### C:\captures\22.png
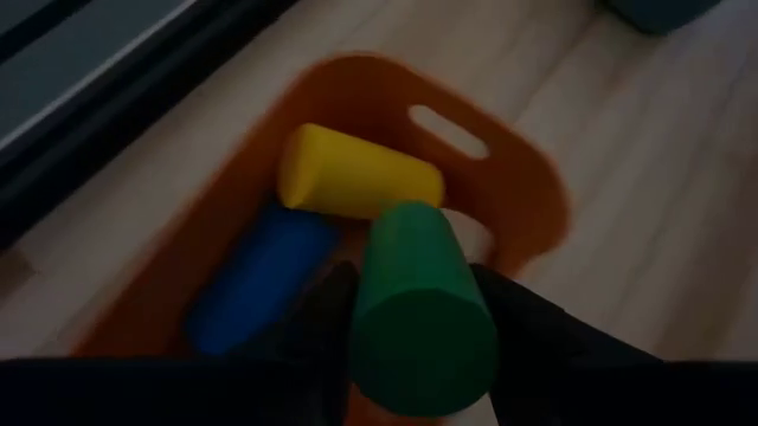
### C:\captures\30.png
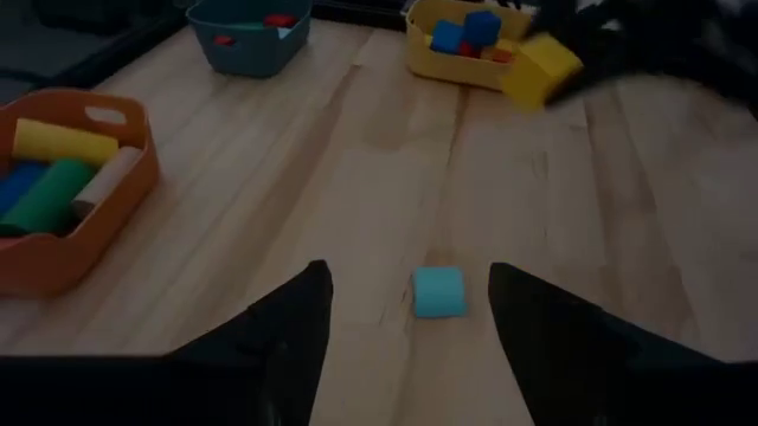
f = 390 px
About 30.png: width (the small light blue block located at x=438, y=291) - 3.3 cm.
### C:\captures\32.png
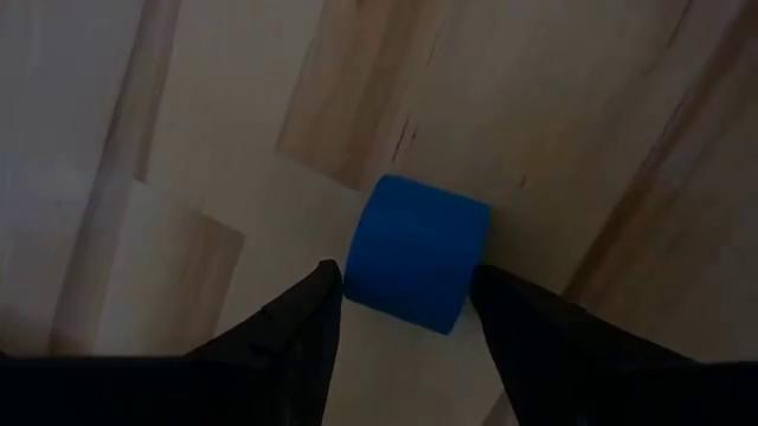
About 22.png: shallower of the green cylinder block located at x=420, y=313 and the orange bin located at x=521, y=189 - The green cylinder block.
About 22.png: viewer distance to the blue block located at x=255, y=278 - 12.9 cm.
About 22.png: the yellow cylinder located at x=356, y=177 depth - 12.6 cm.
